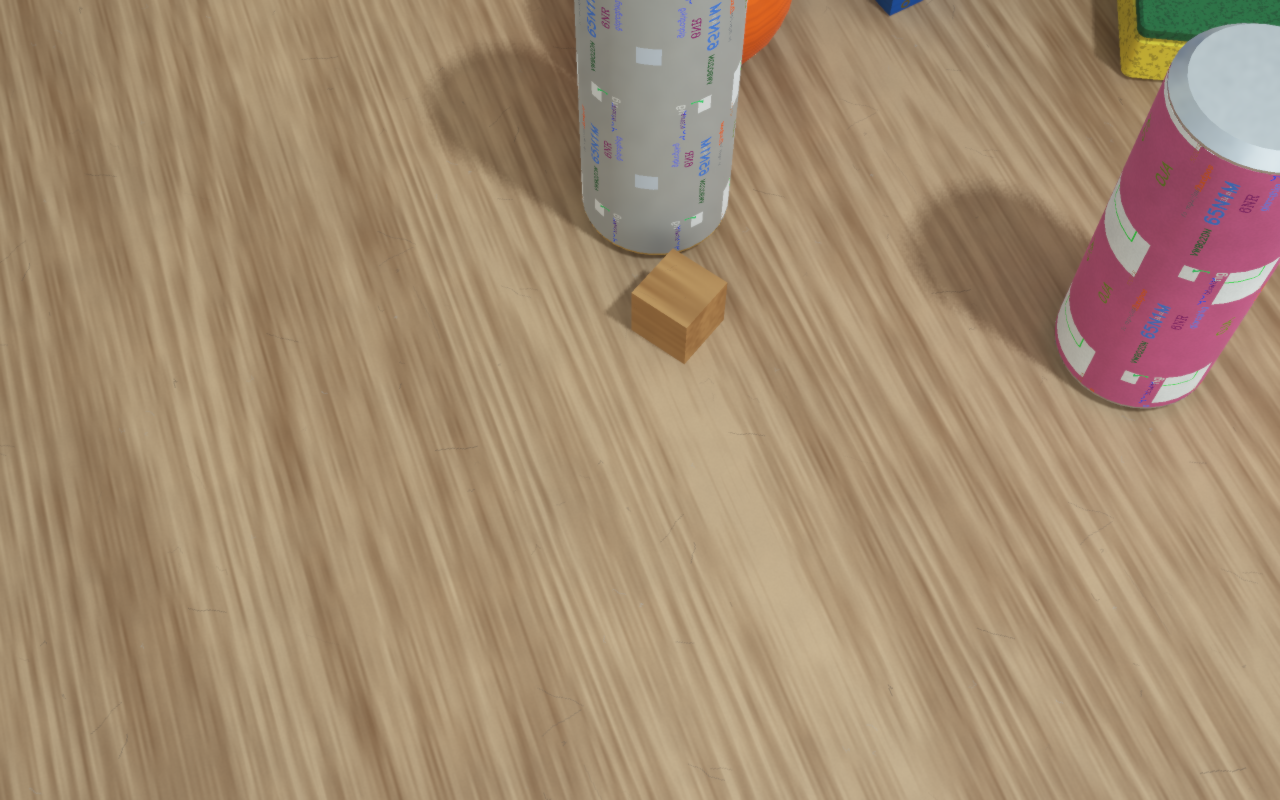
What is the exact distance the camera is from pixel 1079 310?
1.617 ft

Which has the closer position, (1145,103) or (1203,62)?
(1203,62)

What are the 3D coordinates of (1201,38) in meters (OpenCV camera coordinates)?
(0.155, -0.100, 0.417)

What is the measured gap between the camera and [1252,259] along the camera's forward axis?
0.432 m

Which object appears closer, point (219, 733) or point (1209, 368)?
point (219, 733)

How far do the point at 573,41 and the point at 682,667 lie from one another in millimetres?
259

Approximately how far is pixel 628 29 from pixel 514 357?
12.8 centimetres

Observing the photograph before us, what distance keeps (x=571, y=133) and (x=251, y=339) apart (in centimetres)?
14.2

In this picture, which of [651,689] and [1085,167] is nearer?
[651,689]

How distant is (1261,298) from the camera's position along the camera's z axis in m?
0.534

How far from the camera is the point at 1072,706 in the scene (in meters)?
0.459

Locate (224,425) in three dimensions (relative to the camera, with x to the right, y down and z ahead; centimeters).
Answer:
(-13.9, 0.9, 50.5)

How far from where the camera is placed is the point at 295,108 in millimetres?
573

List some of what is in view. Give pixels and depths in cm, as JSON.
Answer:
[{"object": "block", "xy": [678, 305], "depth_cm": 50.3}]

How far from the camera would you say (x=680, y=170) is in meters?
0.496

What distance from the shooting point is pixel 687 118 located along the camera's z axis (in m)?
0.474

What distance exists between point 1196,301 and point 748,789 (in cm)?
19.7

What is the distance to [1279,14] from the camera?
563 mm
